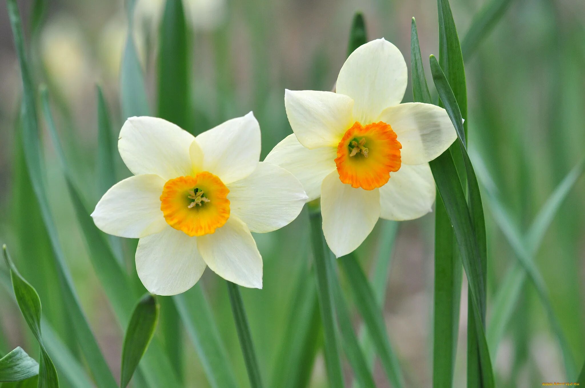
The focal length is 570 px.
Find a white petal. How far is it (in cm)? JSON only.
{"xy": [347, 214], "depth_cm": 19.4}
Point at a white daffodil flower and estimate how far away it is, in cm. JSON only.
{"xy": [363, 147], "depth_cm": 20.2}
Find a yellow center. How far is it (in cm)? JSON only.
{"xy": [195, 203], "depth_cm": 19.3}
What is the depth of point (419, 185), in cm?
20.1
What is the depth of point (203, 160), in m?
0.19
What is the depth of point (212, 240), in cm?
18.9
